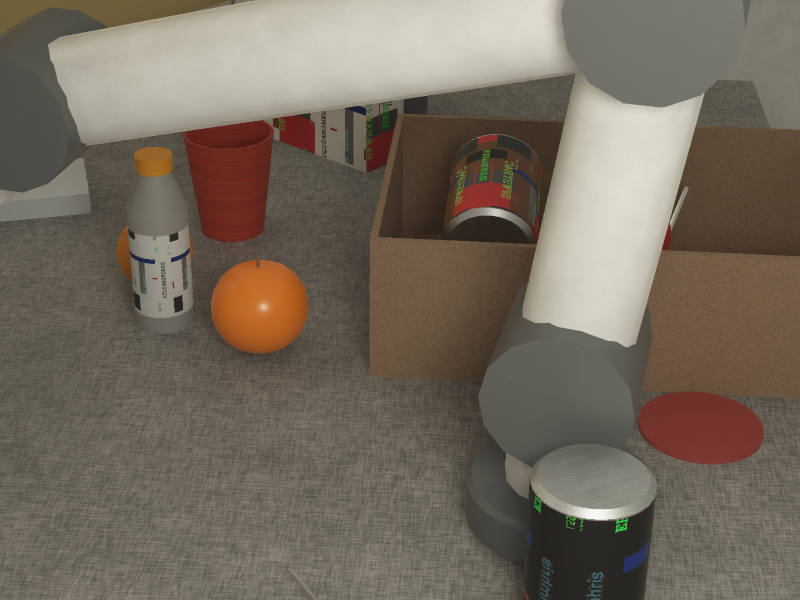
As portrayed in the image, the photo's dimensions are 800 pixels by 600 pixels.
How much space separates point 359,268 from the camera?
1338 mm

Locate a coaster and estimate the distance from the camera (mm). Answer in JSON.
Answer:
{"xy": [700, 427], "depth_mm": 1109}

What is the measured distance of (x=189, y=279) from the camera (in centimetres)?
122.7

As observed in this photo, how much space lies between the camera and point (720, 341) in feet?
3.72

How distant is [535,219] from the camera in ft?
3.80

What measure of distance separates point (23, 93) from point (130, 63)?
0.253 ft

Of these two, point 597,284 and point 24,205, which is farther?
point 24,205

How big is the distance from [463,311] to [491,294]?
26 millimetres

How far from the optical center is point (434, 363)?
1165mm

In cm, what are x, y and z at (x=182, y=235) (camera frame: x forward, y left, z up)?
(120.1, 17.5, 5.2)

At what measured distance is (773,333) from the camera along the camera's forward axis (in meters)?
1.13

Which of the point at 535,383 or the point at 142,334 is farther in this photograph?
the point at 142,334

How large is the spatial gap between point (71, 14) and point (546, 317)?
40.2 centimetres

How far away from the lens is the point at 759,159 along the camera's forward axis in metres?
1.33

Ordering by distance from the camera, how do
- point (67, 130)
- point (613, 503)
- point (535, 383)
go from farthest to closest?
point (67, 130) > point (535, 383) > point (613, 503)

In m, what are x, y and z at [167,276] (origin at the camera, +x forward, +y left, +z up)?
(1.207, 0.188, 0.019)

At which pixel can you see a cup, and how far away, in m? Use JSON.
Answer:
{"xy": [231, 178], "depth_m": 1.342}

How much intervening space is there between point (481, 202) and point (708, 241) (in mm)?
327

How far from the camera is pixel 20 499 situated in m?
1.03
